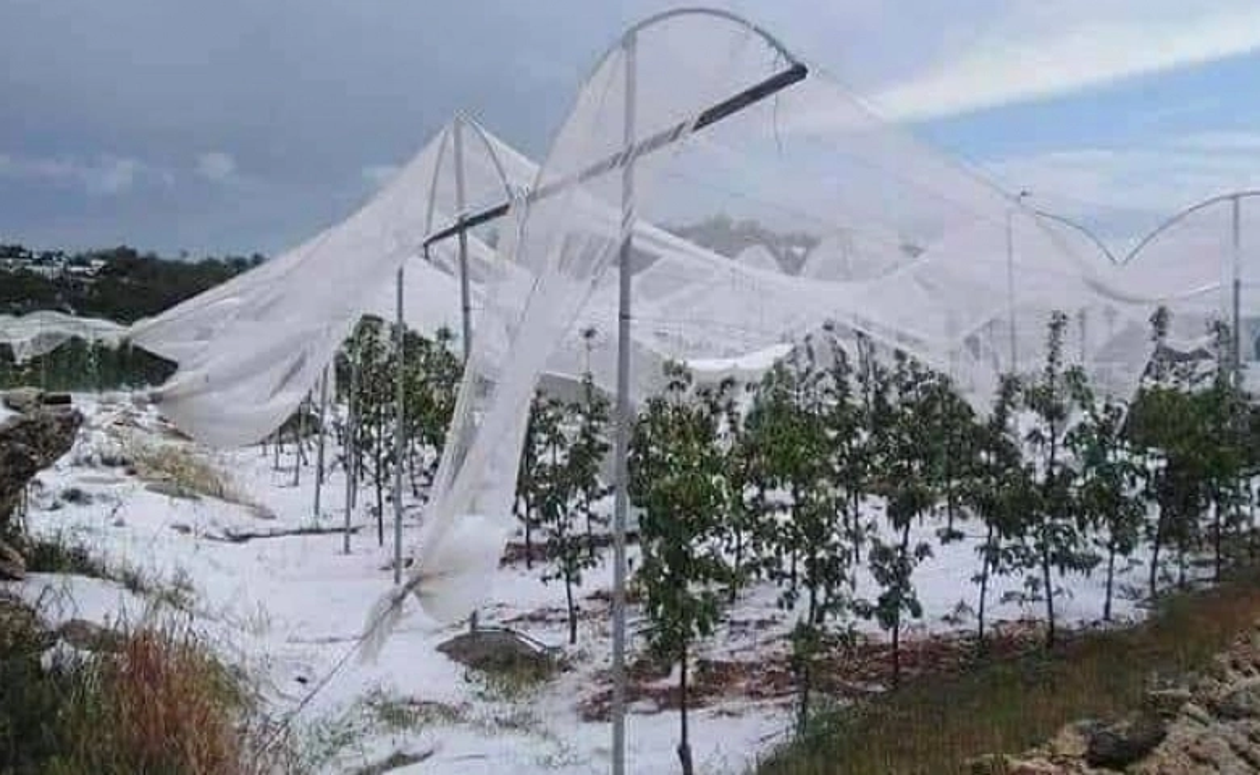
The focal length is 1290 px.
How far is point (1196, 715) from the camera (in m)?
3.63
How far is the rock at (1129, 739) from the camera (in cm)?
342.0
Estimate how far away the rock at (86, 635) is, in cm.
481.2
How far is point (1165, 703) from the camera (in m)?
3.67
